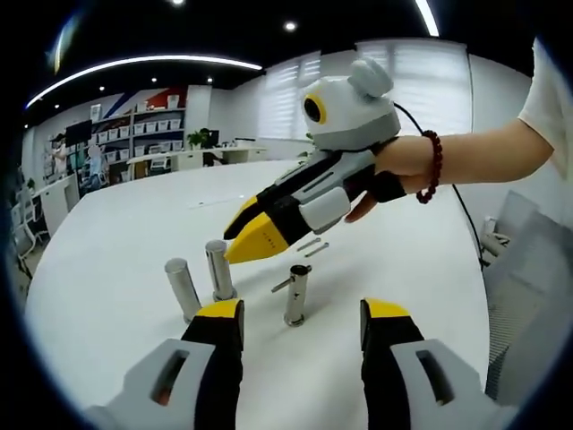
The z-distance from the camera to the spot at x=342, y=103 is 11.7 centimetres.
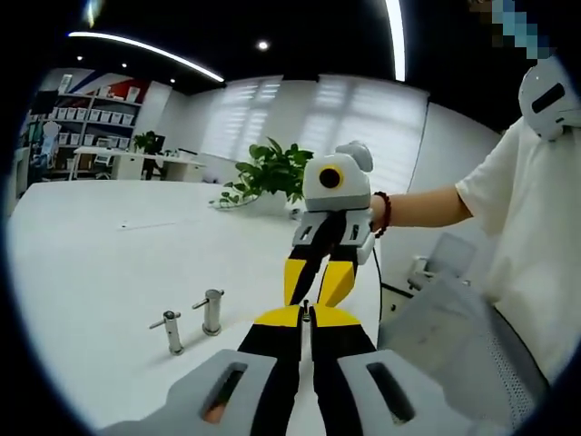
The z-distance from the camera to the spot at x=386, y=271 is 218.8 centimetres.
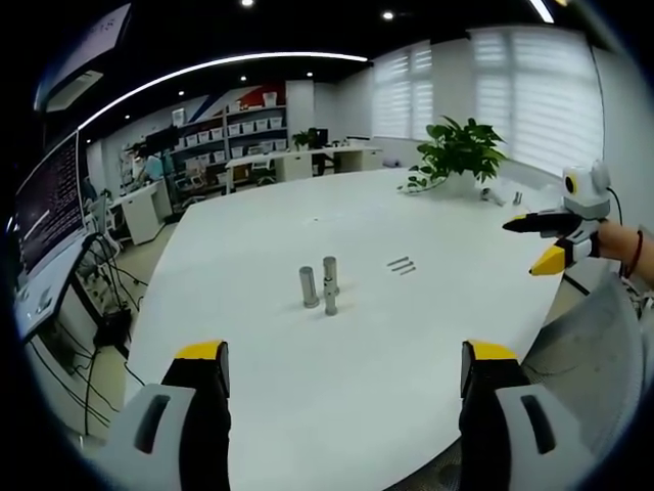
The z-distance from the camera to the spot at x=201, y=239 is 54.6 centimetres.
